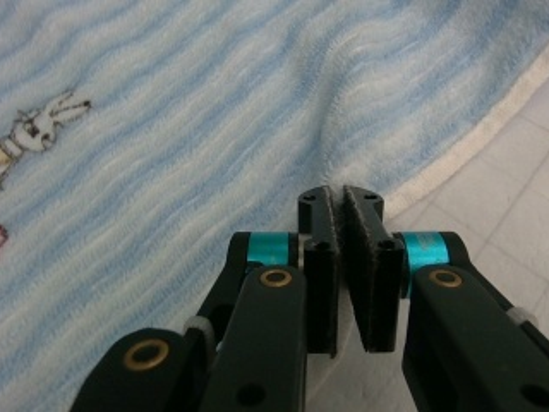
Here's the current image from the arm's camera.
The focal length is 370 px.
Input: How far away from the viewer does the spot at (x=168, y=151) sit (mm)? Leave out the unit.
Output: 131
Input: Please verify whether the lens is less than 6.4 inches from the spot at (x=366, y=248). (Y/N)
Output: Y
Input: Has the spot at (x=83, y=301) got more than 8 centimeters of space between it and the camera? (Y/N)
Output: Y
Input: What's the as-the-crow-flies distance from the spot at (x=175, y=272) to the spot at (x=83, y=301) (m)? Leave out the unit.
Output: 0.031
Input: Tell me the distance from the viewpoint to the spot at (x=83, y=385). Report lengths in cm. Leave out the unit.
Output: 5.2
